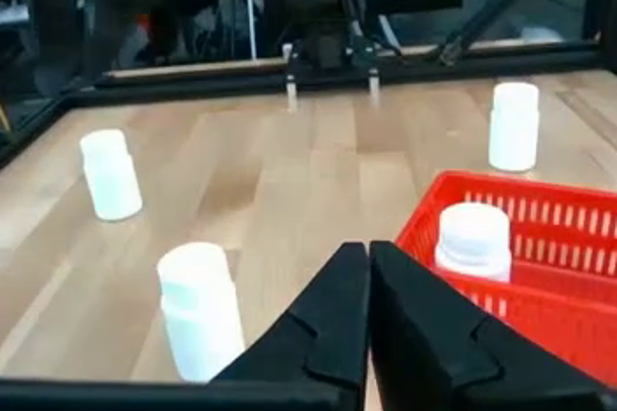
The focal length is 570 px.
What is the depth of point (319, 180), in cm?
52.5
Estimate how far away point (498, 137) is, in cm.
50.7
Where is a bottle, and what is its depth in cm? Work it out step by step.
Pixel: (512, 144)
Edge pixels: (491, 127), (538, 127)
Span in the image = 538 - 491 = 47 px
Real span: about 3.9 cm
Distance from the camera = focal length * real span / span in the image = 570 * 3.9 / 47 = 47.3 cm
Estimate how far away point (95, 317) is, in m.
0.370
